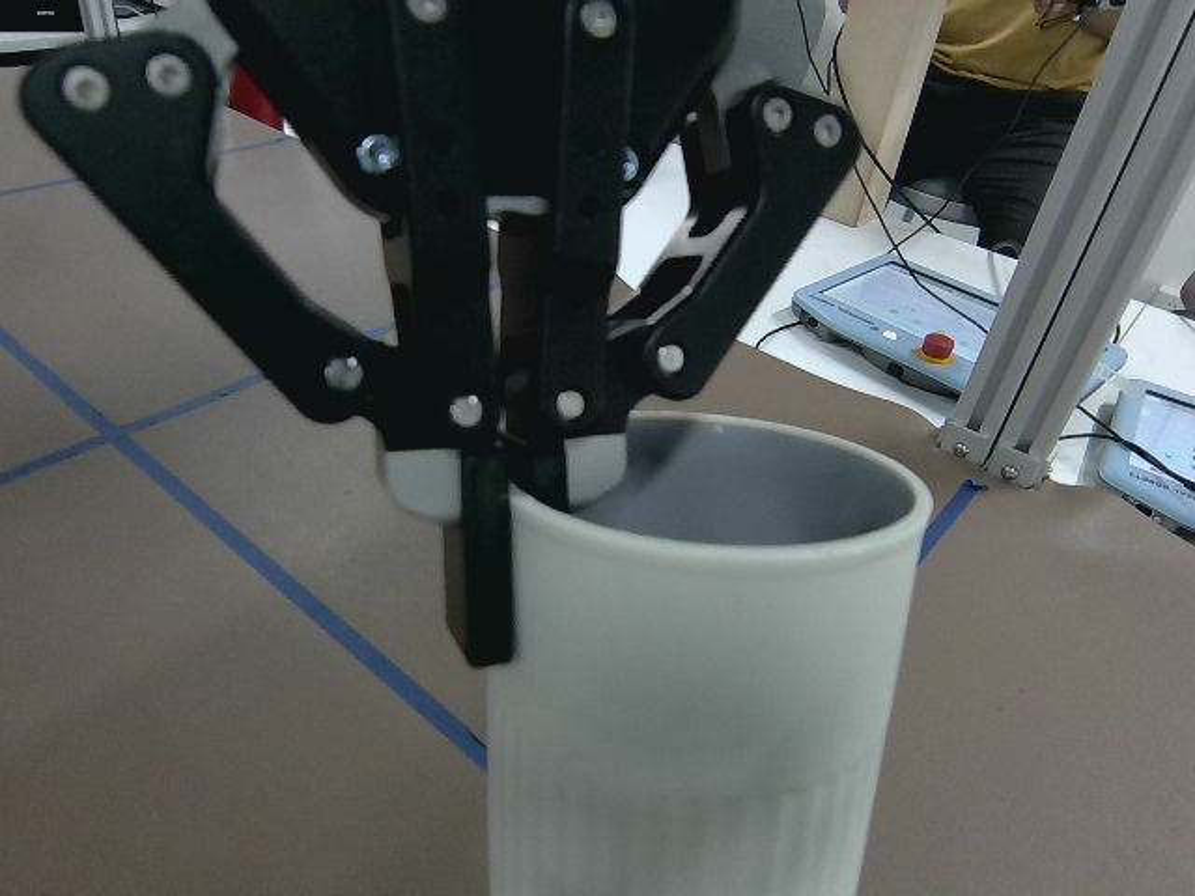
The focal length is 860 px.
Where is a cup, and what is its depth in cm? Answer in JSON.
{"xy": [691, 704], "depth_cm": 14.8}
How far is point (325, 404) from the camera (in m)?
0.138
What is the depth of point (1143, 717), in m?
0.418
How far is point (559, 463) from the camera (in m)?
0.153
